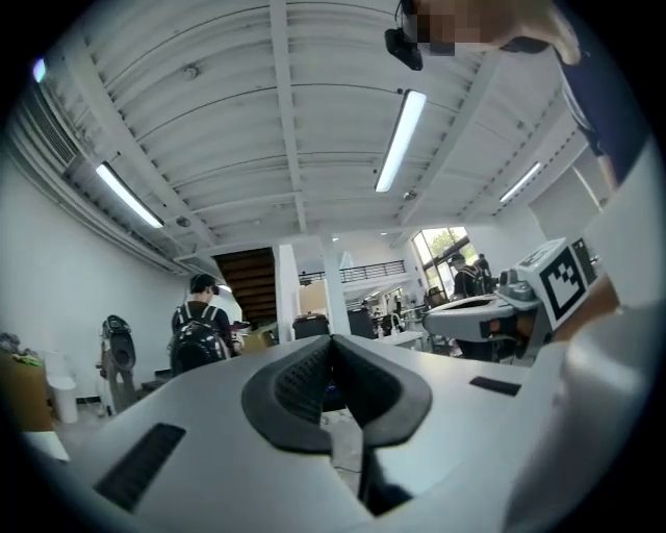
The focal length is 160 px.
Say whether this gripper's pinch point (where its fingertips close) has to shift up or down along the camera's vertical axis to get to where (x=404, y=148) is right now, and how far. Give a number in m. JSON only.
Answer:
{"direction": "up", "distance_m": 1.152}

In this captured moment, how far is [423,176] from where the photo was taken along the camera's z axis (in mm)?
1982

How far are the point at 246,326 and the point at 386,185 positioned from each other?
344.0 cm

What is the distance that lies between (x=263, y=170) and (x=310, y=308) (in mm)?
3308

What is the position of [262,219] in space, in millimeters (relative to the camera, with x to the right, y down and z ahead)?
(-1109, -663, 2401)

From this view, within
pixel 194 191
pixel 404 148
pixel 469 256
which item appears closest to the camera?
pixel 404 148

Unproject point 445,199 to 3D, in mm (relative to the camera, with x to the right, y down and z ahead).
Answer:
(2307, -1212, 2616)

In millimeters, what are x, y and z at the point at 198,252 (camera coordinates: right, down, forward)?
(-2448, -134, 2393)

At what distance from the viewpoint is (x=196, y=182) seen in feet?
4.791

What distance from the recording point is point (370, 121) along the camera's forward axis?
1.265 meters

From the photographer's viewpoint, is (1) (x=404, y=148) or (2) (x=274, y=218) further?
(2) (x=274, y=218)

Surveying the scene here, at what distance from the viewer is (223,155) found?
1.296 meters

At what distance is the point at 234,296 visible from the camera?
3.365m

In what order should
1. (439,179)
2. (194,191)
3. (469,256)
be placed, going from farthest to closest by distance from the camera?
(469,256) → (439,179) → (194,191)

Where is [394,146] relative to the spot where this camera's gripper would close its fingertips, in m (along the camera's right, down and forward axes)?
(0.610, -1.147, 1.144)

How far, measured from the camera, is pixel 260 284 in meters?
3.354

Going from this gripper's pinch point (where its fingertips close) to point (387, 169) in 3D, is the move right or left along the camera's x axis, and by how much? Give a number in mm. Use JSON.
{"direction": "right", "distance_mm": 609}

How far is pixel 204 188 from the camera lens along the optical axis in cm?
158.3

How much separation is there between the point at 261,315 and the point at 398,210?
408.5 cm

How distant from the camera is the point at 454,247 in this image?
16.643 ft

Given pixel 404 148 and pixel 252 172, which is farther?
pixel 252 172

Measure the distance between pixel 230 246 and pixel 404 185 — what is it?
120.76 inches

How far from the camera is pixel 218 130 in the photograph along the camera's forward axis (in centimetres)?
104.0

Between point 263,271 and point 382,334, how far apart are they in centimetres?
261.3

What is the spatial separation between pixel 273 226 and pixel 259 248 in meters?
0.494

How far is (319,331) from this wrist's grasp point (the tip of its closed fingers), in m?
2.489

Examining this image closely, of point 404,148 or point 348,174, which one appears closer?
point 404,148
